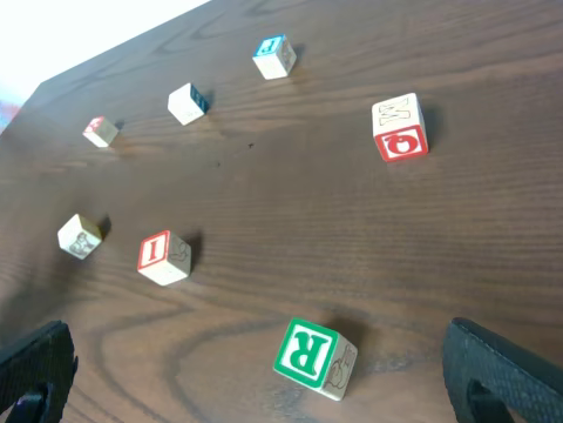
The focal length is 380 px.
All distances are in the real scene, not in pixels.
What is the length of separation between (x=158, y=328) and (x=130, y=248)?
106 mm

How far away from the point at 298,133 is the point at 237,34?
0.820ft

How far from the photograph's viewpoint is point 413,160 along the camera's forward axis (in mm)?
269

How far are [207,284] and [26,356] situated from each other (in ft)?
0.72

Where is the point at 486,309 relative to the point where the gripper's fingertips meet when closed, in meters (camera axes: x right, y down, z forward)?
(0.110, 0.015, 0.104)

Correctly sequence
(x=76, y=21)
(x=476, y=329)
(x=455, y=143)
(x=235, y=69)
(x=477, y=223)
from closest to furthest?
(x=476, y=329), (x=477, y=223), (x=455, y=143), (x=235, y=69), (x=76, y=21)

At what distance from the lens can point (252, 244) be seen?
0.29 metres

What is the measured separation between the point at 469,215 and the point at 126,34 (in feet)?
2.67

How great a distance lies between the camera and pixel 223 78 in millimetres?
463

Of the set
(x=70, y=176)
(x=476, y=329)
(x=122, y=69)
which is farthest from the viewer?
(x=122, y=69)

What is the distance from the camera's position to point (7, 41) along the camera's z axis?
0.93 meters

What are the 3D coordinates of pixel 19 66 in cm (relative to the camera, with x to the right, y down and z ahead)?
(-72.7, -40.2, 99.2)

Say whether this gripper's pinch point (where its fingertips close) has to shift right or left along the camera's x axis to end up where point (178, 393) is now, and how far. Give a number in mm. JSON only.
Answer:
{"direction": "left", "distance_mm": 62}

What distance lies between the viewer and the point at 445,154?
0.850ft

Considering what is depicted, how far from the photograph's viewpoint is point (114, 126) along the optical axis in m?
0.52

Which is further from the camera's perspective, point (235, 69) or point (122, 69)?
point (122, 69)

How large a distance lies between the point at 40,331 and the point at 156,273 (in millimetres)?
224

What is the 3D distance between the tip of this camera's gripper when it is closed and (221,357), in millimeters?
174

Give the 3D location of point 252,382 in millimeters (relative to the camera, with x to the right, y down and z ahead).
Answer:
(-18, 105, 234)

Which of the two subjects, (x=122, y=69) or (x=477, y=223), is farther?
(x=122, y=69)

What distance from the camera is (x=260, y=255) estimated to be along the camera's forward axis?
0.28 meters

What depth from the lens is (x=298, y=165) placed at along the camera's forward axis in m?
0.32

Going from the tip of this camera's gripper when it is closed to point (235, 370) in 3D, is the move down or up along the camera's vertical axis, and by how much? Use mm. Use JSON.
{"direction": "down", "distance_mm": 68}

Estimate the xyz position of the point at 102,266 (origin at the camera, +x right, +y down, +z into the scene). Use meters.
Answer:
(-0.182, 0.056, 0.373)

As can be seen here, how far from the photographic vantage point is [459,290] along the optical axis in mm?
209

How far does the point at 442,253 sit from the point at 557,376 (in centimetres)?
16.2

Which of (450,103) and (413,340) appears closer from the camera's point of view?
(413,340)
